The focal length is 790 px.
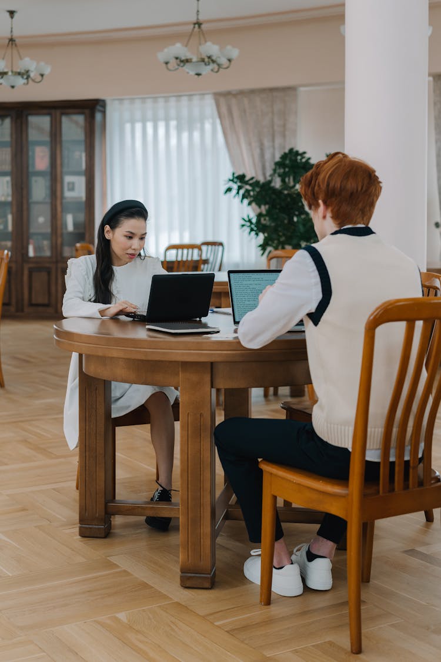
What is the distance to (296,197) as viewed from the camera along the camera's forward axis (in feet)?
27.4

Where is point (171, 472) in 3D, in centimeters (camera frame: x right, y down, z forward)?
(-17, 49, 275)

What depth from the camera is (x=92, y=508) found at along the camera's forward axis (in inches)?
103

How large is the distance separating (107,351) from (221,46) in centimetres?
745

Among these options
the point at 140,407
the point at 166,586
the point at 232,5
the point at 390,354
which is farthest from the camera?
the point at 232,5

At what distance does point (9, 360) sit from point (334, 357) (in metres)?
5.12

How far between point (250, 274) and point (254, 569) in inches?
34.8

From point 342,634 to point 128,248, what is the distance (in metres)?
1.54

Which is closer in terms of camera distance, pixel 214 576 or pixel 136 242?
pixel 214 576

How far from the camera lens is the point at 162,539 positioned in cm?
263

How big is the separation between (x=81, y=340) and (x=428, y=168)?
6910 mm

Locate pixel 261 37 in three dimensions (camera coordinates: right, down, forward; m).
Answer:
(0.45, -3.22, 8.74)

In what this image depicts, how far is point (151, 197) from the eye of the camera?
9789 millimetres

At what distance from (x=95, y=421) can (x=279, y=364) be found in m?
0.76

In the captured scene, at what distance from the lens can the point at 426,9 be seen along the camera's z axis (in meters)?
3.07

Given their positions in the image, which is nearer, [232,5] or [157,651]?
[157,651]

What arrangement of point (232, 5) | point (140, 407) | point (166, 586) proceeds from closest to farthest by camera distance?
point (166, 586), point (140, 407), point (232, 5)

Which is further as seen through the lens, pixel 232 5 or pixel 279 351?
pixel 232 5

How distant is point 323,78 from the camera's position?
27.9 ft

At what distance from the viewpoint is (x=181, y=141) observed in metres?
9.61

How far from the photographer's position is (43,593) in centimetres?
219

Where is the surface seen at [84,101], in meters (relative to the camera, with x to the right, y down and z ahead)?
(-1.63, -2.75, 9.49)

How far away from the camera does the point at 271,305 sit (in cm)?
189
